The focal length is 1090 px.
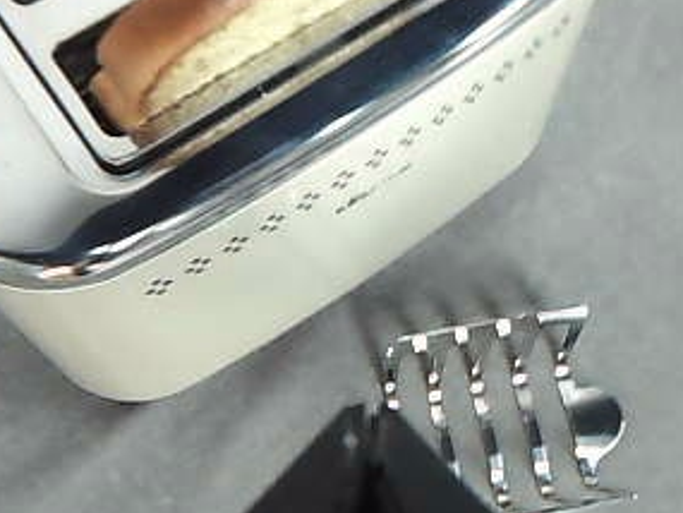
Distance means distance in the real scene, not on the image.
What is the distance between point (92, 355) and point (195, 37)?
14.0 cm

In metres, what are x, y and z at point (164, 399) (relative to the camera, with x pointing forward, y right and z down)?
(0.472, -0.076, 0.061)

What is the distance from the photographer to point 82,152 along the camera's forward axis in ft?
1.01

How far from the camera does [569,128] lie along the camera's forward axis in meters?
0.52

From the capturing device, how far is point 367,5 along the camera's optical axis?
1.063 feet

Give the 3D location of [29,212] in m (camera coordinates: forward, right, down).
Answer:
(0.304, -0.086, -0.012)

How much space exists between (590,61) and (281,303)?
0.21 meters

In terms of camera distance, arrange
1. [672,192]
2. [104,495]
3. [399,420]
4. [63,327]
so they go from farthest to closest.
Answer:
[672,192] > [104,495] > [63,327] > [399,420]

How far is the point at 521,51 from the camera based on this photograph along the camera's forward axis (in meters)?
0.36

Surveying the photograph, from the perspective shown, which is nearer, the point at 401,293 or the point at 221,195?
the point at 221,195

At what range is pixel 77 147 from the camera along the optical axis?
0.31 meters

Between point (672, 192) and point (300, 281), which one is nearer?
point (300, 281)

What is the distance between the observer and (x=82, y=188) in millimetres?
306

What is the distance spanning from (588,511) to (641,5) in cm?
25.1

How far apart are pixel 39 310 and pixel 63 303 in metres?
0.02

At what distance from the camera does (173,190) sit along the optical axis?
0.31 metres

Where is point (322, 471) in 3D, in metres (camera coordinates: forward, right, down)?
(0.110, -0.002, 0.022)

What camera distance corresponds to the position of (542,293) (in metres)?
0.49

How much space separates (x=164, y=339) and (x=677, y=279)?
242 mm

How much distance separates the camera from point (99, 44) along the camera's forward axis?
11.77 inches

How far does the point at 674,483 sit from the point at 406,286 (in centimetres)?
14.2

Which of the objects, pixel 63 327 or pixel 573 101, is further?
pixel 573 101

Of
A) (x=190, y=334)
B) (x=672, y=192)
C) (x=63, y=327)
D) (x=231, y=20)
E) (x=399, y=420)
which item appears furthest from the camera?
(x=672, y=192)
